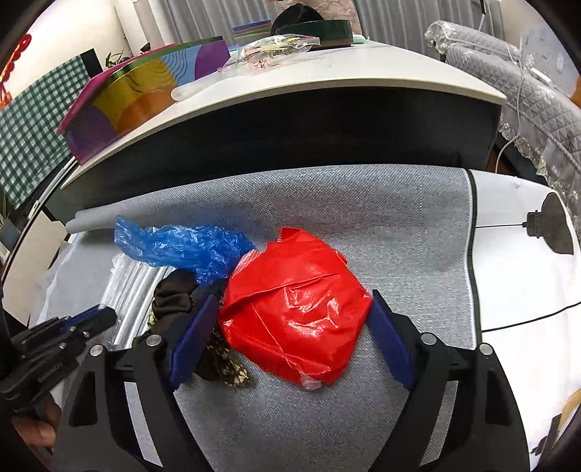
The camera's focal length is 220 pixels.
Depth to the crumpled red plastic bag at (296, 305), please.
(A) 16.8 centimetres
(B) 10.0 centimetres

B

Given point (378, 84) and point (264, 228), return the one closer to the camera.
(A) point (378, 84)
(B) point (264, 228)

A

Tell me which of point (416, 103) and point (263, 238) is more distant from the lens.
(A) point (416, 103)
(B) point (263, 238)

B

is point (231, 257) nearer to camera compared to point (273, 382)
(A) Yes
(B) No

B

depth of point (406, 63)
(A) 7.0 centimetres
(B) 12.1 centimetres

B

